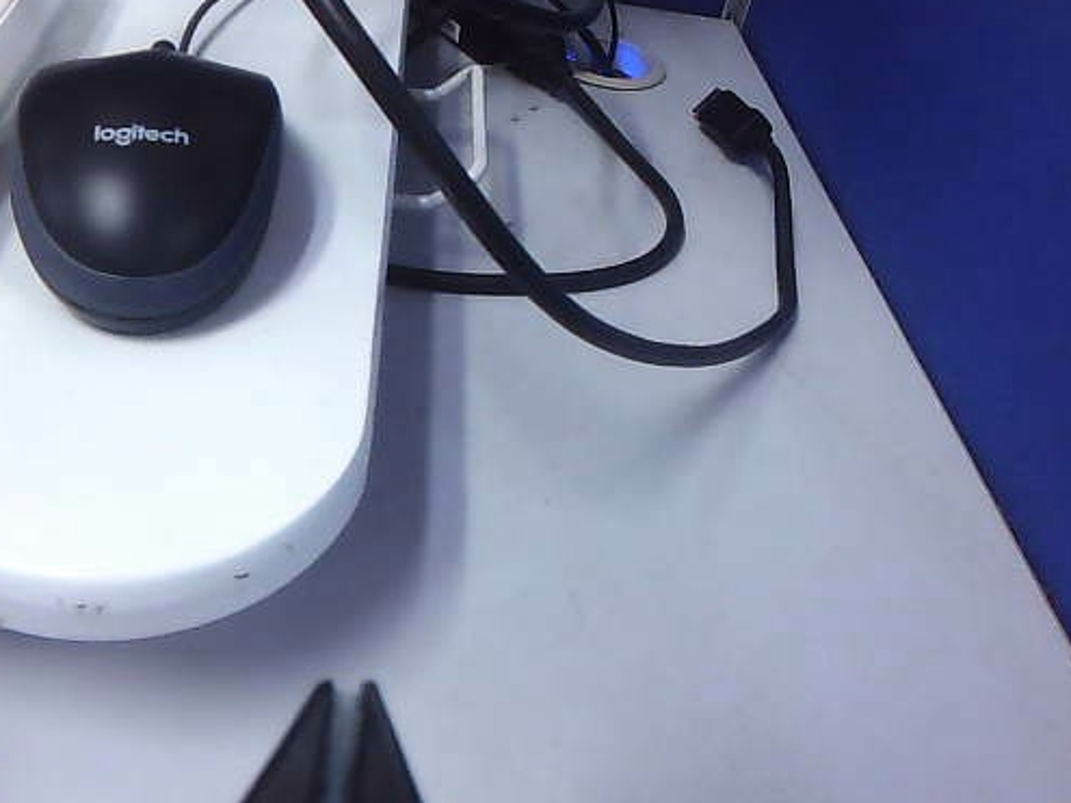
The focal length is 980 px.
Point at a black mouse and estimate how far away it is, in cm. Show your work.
Position in the image: (143, 187)
Edges: (11, 189), (278, 189)
Apparent size = 278 - 11 = 267 px
True size: about 5.7 cm
Distance = focal length * true size / apparent size = 980 * 5.7 / 267 = 20.9 cm
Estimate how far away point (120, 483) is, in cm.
18.4
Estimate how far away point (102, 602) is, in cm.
16.9
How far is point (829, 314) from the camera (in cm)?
37.2
